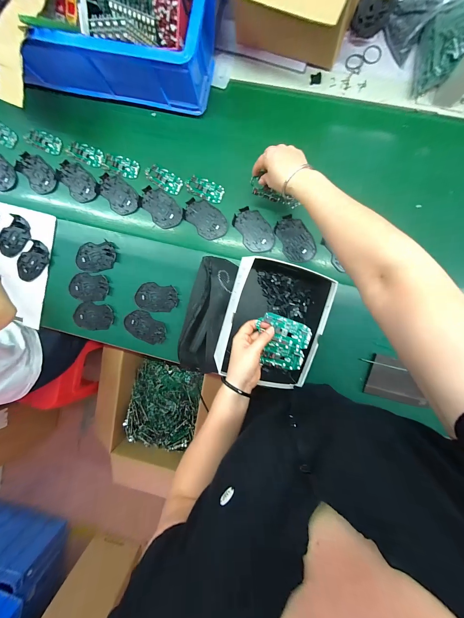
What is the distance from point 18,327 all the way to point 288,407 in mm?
876

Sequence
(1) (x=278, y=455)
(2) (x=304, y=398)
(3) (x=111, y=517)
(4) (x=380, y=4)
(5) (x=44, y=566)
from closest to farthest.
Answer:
(1) (x=278, y=455)
(2) (x=304, y=398)
(4) (x=380, y=4)
(5) (x=44, y=566)
(3) (x=111, y=517)

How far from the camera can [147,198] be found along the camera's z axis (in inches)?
22.53

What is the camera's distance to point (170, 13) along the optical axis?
1.396 feet

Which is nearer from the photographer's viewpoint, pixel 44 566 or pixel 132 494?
pixel 44 566

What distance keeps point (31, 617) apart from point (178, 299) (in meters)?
2.210

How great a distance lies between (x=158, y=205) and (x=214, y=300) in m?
0.293

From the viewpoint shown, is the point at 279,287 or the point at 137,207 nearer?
the point at 279,287

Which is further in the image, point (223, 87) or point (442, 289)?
point (223, 87)

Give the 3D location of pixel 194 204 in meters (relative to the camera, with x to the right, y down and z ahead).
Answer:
(-0.092, -0.258, 0.563)

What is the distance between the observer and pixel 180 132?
0.549m

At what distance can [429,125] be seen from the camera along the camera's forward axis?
51.4cm

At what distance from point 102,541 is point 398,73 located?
2437 mm

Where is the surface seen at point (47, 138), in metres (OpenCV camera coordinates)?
(-0.471, -0.436, 0.582)

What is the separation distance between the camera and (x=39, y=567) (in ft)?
4.552

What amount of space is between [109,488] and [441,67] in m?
2.697

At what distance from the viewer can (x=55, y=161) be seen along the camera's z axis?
0.586 metres

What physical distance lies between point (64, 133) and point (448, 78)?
85.6cm

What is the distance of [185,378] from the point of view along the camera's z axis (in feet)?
3.600

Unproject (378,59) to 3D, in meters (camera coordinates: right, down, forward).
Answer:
(0.315, -0.539, 0.490)

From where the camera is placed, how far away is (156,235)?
58.7 centimetres

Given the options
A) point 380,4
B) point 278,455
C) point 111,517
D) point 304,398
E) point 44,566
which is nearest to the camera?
point 278,455

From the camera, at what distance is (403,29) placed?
459 millimetres
